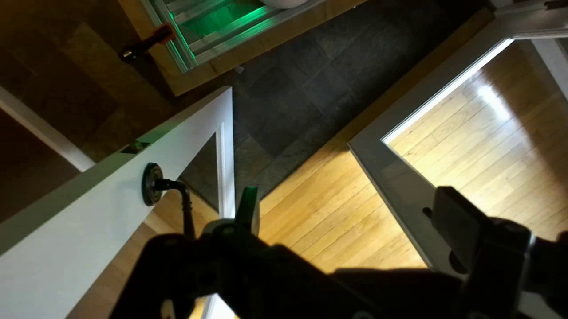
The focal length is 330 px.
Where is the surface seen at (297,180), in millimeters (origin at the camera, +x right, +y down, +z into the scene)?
(52, 86, 1476)

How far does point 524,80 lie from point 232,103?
47.99 inches

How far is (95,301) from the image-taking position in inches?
40.87

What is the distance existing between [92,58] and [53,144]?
397 mm

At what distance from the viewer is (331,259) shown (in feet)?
5.24

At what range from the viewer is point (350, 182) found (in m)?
1.47

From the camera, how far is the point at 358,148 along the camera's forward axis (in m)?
1.29

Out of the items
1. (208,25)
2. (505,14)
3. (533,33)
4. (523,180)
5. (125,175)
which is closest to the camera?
(125,175)

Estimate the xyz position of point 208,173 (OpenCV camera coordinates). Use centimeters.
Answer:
(-35.5, 5.0, 147.6)

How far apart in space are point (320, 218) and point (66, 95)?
47.29 inches

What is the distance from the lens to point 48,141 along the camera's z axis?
4.376 ft

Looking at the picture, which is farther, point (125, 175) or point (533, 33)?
point (533, 33)

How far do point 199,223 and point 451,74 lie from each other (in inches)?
48.98

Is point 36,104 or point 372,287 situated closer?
point 372,287

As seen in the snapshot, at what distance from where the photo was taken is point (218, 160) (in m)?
1.23

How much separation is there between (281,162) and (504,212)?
3.579ft

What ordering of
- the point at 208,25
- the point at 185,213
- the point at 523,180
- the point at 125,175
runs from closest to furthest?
the point at 125,175 < the point at 185,213 < the point at 208,25 < the point at 523,180

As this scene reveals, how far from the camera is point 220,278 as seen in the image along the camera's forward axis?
0.12m

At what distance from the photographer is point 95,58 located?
1.29 meters

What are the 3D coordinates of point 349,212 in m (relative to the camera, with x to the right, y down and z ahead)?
(0.294, 0.233, 1.509)

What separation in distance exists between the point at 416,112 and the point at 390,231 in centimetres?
62.4

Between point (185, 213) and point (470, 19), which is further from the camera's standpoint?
point (470, 19)

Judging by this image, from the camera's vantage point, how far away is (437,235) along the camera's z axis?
0.65 metres
